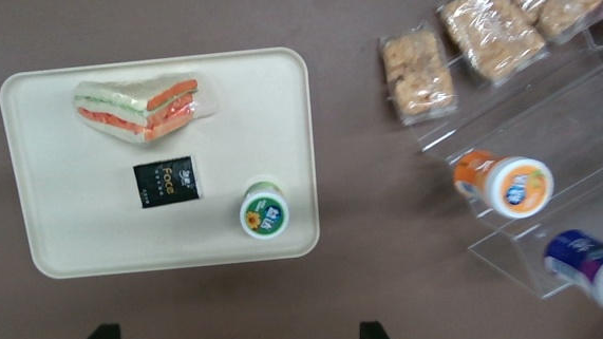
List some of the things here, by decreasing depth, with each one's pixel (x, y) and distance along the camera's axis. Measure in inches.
white tray: [83, 214], 20.9 in
clear acrylic rack: [550, 112], 20.4 in
black packet: [168, 182], 19.5 in
wrapped sandwich: [419, 80], 18.1 in
green white container: [264, 214], 17.8 in
wrapped sandwich: [140, 111], 16.0 in
blue purple container: [575, 257], 14.2 in
orange container white lid: [517, 187], 14.1 in

